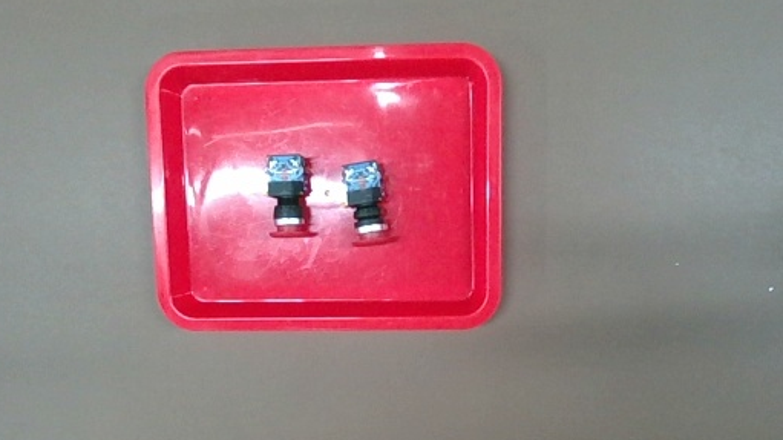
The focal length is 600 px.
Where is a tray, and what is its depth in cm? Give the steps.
Location: (213, 265)
Endpoints: (151, 188), (502, 185)
Size in the image = √((502 - 151)² + (188 - 185)²) = 351 px
Physical size ≈ 33.4 cm
Distance from the camera = focal length × physical size / size in the image = 600 × 33.4 / 351 = 57.1 cm
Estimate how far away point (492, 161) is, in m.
0.551
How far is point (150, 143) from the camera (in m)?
0.560
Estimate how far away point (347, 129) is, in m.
0.579
